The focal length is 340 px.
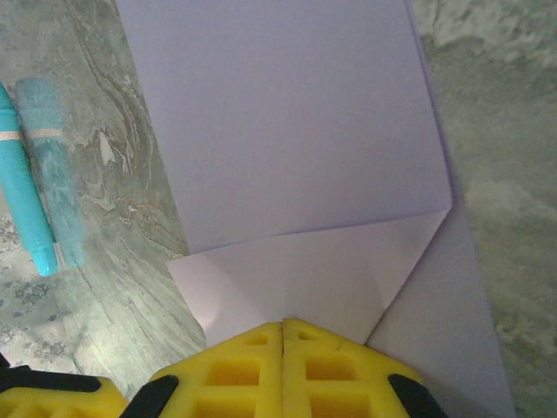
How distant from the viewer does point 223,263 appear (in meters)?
0.113

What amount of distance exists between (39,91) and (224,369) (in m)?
0.308

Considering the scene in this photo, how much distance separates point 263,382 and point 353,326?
25 mm

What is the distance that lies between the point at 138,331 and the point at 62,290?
0.370 meters

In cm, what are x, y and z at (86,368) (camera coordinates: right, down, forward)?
(-29.7, 24.5, 51.7)

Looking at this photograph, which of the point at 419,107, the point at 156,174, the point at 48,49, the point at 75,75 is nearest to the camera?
the point at 419,107

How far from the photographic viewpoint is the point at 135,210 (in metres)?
0.169

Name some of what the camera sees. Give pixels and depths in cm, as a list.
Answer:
- marker [26,192]: 39.7 cm
- sheet [287,122]: 7.7 cm

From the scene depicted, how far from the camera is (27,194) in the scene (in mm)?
397

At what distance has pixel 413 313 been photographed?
0.210 feet

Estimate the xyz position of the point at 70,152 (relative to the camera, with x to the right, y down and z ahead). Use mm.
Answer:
(-151, -41, 244)

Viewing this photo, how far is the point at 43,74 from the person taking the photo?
253mm

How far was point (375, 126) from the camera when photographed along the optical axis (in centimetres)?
6.1

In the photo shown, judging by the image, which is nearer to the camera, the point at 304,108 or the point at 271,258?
the point at 304,108

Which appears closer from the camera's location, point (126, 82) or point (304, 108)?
point (304, 108)

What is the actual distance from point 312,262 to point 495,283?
0.039 meters

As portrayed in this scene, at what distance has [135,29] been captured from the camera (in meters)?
0.122

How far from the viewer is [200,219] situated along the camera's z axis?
11.9 centimetres
